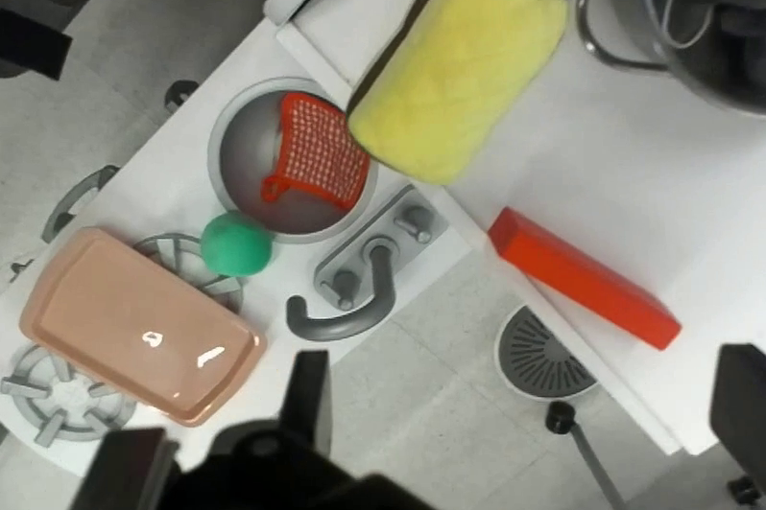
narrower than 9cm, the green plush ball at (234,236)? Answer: Yes
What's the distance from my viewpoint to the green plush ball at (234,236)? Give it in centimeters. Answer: ~66.7cm
